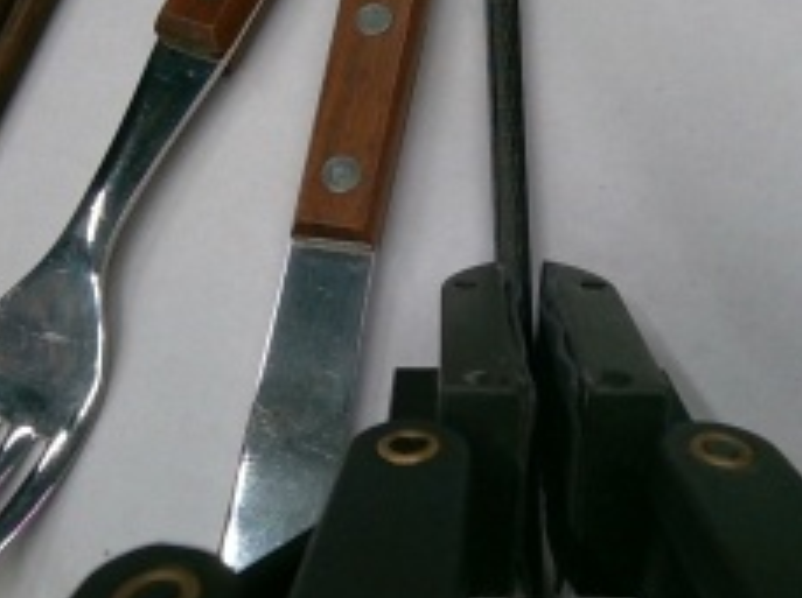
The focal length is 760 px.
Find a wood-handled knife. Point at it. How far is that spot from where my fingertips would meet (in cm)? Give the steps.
Where the fingertips would meet: pixel (504, 313), depth ~ 11.2 cm
Wood-handled knife: pixel (299, 435), depth ~ 10.4 cm
Forward = object depth - fingertip depth = 10.4 - 11.2 = -0.8 cm
Right of the fingertips ~ -2.9 cm
Down from the fingertips ~ 1.6 cm
Total distance = sqrt(forward**2 + right**2 + down**2) = sqrt((-0.8)**2 + (-2.9)**2 + 1.6**2) = 3.4 cm
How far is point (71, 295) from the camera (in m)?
0.116
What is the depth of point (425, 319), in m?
0.113
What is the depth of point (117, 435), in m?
0.109
